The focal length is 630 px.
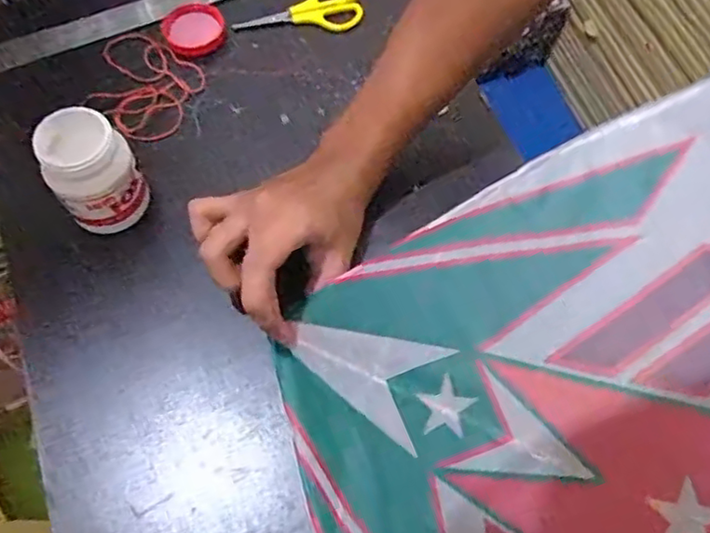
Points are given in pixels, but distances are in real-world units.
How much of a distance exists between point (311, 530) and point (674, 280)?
256 millimetres

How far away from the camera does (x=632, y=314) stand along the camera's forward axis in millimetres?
335

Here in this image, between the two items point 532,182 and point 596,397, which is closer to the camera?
point 596,397

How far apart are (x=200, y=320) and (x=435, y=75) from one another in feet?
0.764

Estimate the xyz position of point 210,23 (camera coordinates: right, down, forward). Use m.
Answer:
(-0.128, -0.214, 0.555)

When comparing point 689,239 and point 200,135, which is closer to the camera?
point 689,239

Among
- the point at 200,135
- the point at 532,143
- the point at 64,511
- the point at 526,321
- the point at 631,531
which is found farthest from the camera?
the point at 532,143

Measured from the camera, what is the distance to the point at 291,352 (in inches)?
16.83

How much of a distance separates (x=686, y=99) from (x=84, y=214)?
0.391 metres

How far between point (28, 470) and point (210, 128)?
78.1 centimetres

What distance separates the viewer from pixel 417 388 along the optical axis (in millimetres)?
372

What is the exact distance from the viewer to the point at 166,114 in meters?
0.520

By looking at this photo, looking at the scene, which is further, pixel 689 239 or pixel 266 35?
pixel 266 35

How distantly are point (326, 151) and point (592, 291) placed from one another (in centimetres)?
19.9

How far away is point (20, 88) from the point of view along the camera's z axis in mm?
568

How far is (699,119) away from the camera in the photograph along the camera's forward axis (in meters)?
0.348

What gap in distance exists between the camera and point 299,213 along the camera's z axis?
1.265 ft

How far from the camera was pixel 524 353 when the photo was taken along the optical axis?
0.349 m

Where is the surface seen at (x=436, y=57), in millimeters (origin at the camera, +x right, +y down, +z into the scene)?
(52, -134, 404)

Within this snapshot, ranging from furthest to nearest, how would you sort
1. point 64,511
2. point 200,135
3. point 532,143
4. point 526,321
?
point 532,143, point 200,135, point 64,511, point 526,321

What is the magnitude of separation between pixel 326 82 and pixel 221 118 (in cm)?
9.4

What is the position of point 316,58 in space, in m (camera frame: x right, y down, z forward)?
(-0.034, -0.180, 0.546)

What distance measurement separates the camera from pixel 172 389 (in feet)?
1.395
